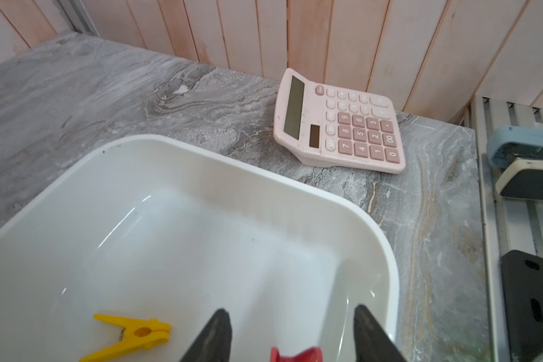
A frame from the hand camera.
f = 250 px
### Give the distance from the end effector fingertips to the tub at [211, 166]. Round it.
15 centimeters.

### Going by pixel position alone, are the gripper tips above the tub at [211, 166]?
No.

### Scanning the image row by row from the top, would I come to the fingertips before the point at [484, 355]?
Yes.

